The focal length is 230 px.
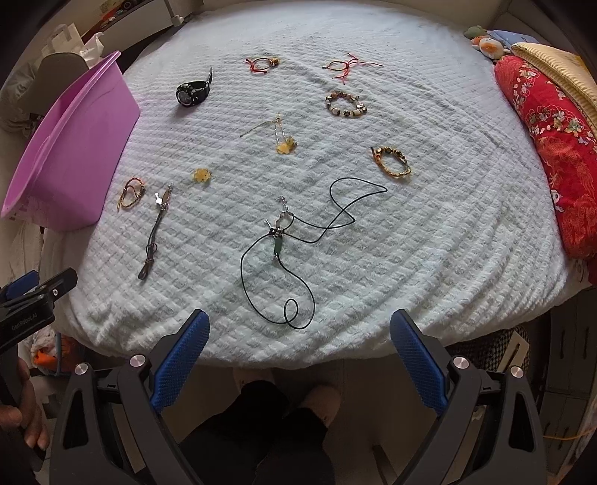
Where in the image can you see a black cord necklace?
(278, 245)

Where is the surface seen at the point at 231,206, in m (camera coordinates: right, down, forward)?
(-0.088, -0.062, 0.282)

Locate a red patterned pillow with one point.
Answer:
[556, 149]

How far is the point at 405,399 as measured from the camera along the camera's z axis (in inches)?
27.84

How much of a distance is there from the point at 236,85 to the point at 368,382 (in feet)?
3.208

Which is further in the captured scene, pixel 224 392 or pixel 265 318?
pixel 224 392

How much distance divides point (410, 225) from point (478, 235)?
0.391ft

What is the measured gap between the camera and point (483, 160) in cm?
29.0

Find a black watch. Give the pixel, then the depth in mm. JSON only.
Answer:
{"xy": [192, 92], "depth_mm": 325}

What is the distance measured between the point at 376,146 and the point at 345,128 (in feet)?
0.185

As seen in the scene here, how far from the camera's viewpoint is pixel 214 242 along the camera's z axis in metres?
0.274

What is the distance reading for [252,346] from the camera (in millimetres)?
241

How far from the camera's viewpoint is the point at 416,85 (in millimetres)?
345

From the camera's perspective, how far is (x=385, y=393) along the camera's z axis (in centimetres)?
71.9

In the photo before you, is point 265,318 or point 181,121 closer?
point 265,318

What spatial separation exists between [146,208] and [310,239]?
25.7cm

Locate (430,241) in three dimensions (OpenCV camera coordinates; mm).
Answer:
(168, -17, 260)

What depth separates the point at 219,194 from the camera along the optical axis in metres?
0.289

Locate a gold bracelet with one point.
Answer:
(392, 162)

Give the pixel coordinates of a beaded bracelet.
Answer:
(345, 105)

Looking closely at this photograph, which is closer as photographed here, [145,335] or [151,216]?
[145,335]

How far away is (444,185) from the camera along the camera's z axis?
0.932ft
